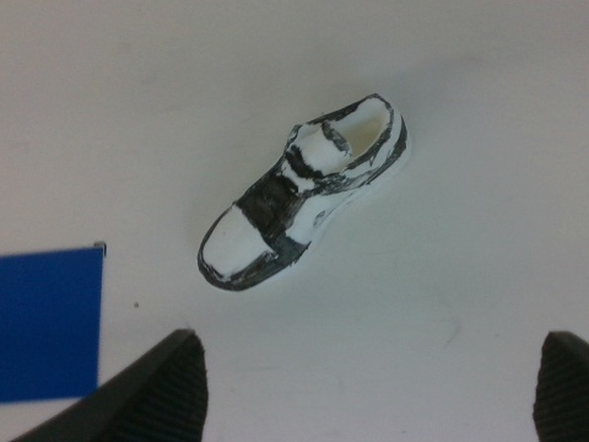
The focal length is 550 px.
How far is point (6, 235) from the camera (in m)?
0.411
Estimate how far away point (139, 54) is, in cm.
44.6
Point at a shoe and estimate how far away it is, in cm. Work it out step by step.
Pixel: (304, 190)
Edges: (206, 280), (389, 103)
Apparent size = √((389 − 206)² + (280 − 103)²) = 255 px
Actual size ≈ 15.6 cm
Depth = focal length × actual size / apparent size = 550 × 15.6 / 255 = 33.6 cm
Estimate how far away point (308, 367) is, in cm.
35.0
